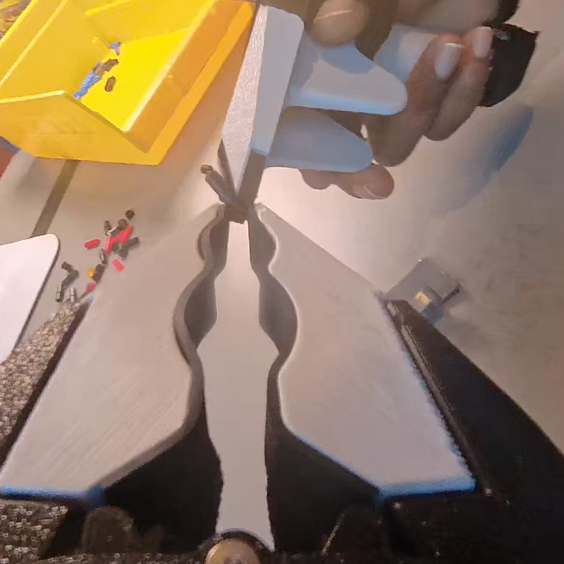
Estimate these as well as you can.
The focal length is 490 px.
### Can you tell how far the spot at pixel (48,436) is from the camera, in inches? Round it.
About 3 inches.

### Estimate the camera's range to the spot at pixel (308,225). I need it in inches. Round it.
About 12 inches.

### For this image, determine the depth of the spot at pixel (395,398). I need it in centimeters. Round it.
About 8 centimeters.

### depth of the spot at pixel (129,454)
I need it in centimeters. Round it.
About 7 centimeters.

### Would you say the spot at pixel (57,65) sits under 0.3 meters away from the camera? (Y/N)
N.

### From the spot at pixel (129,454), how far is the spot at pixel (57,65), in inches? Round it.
About 25 inches.

